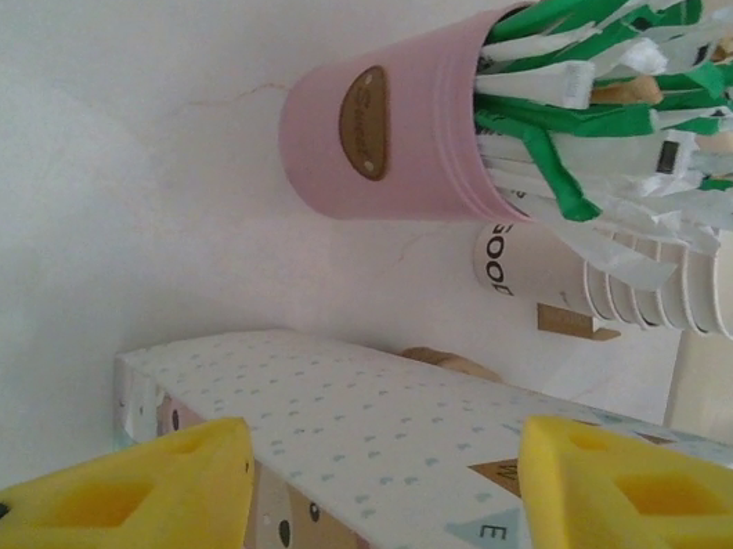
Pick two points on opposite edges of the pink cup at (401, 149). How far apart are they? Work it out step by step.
True span ≈ 9.2 cm
Opposite edges: (398, 43), (404, 218)
Span in the image = √((404 - 398)² + (218 - 43)²) = 175 px
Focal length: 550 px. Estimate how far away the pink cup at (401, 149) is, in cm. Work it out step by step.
Distance from the camera = focal length · true span / span in the image = 550 · 9.2 / 175 = 28.9 cm
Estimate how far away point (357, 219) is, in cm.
36.3
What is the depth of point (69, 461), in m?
0.271
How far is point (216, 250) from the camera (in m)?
0.318
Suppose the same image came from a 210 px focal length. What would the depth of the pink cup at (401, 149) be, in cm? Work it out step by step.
Distance from the camera = focal length · true span / span in the image = 210 · 9.2 / 175 = 11.0 cm
